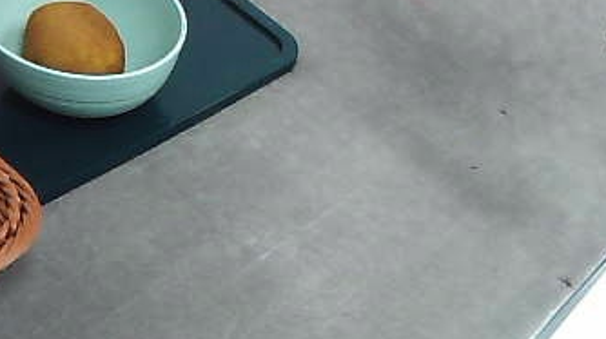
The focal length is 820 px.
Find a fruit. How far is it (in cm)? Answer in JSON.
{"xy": [69, 35], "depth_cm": 48.5}
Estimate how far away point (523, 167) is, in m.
0.589
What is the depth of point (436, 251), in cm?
51.8
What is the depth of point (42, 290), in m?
0.432
